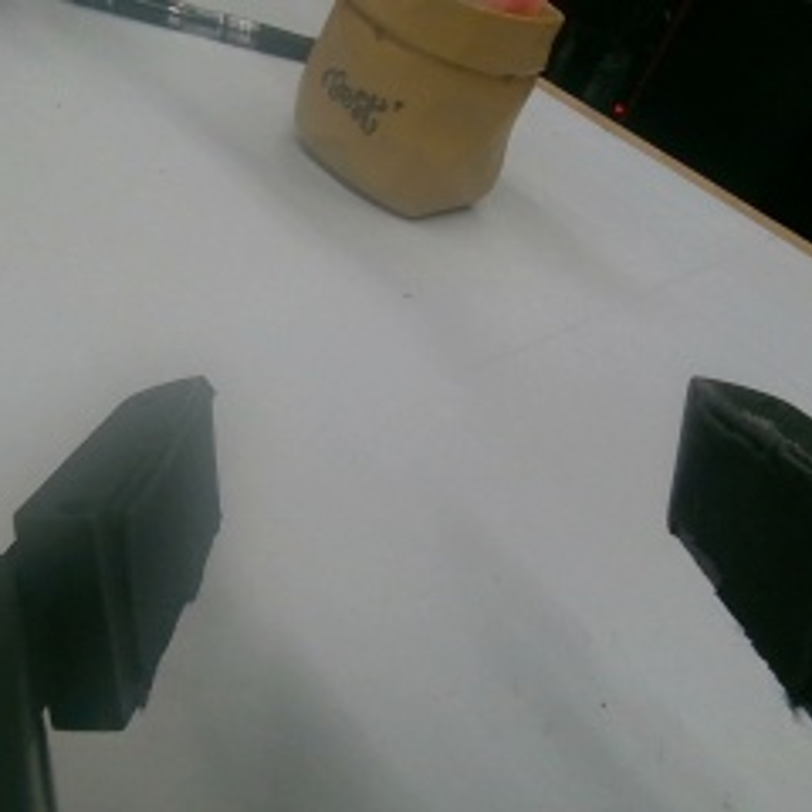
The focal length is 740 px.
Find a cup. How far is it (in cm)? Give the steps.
Pixel: (424, 106)
Endpoints: (315, 42), (511, 125)
Apparent size = sqrt((511 - 315)^2 + (125 - 42)^2) = 213 px
Physical size: about 7.8 cm
Distance from the camera = focal length * physical size / apparent size = 740 * 7.8 / 213 = 27.1 cm
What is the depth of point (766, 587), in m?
0.080
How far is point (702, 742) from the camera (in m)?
0.147
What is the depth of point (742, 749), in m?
0.150
